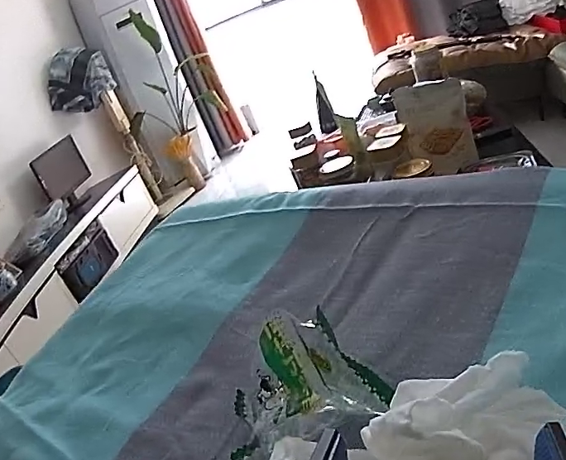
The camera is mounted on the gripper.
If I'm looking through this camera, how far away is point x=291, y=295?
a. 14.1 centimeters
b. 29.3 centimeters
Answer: b
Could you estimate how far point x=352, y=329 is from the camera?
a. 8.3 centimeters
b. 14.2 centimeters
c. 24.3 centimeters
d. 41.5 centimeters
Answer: c
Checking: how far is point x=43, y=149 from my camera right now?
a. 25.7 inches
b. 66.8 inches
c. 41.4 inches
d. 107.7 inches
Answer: d
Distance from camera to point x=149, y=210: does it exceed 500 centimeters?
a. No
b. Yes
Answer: a
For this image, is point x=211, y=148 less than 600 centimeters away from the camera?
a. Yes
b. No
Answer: a
